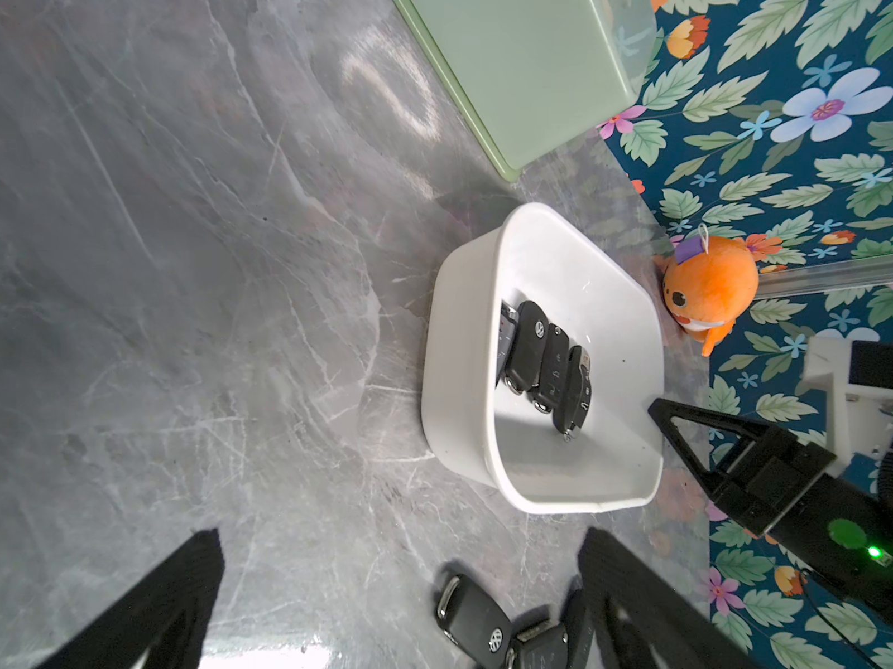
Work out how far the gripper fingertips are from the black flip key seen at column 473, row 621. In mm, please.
179
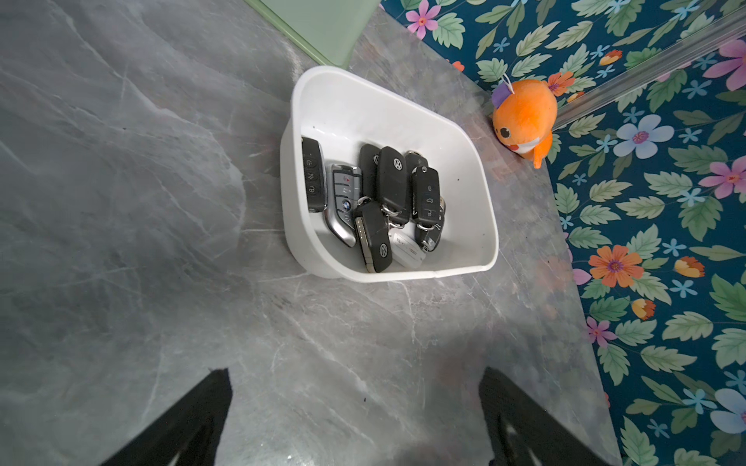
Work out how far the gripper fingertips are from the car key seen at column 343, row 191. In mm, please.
177
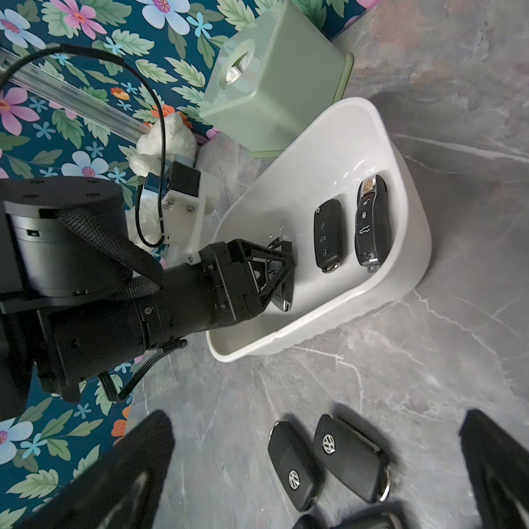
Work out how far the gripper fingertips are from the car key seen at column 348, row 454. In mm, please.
152
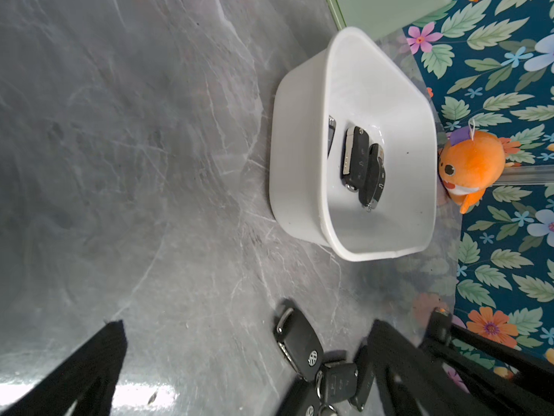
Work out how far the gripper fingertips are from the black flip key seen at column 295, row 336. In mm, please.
144
